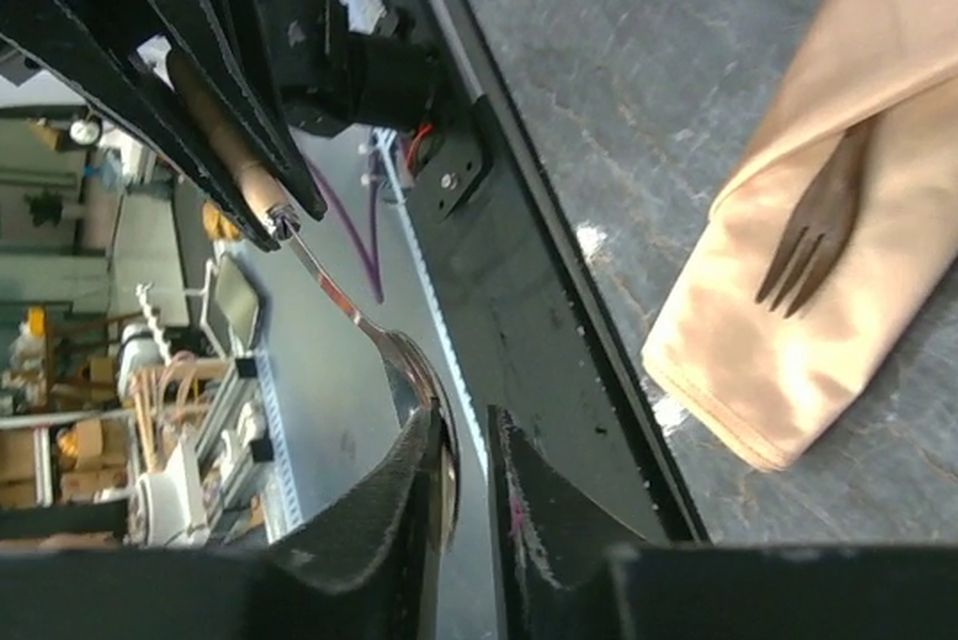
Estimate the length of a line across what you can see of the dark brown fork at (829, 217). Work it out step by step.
True size ≈ 2.2 cm
Edges: (797, 201), (852, 229)
Apparent size = √((852 - 797)² + (229 - 201)²) = 62 px
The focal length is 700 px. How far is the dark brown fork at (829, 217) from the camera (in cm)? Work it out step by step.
Distance = focal length × true size / apparent size = 700 × 2.2 / 62 = 24.8 cm
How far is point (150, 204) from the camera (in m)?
5.023
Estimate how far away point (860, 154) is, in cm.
24.8
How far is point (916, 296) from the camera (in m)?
0.236
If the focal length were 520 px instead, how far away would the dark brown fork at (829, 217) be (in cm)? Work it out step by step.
Distance = focal length × true size / apparent size = 520 × 2.2 / 62 = 18.5 cm
